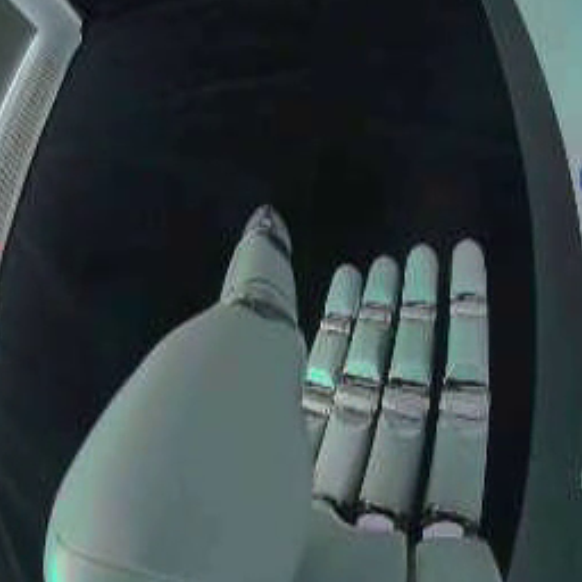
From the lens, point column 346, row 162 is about 0.676m away.
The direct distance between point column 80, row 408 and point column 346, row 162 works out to 0.823m.
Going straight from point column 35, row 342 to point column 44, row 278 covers 0.173m.
